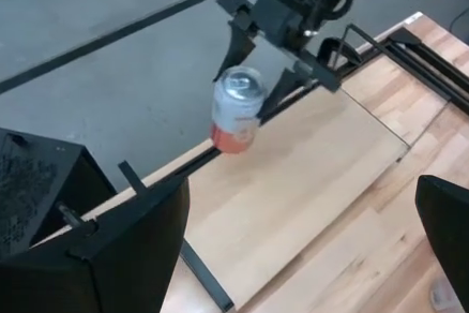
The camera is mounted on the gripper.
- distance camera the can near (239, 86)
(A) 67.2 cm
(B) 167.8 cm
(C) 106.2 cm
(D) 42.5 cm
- (D) 42.5 cm
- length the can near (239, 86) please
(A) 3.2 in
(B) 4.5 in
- (B) 4.5 in
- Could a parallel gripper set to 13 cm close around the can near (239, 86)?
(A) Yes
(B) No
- (A) Yes
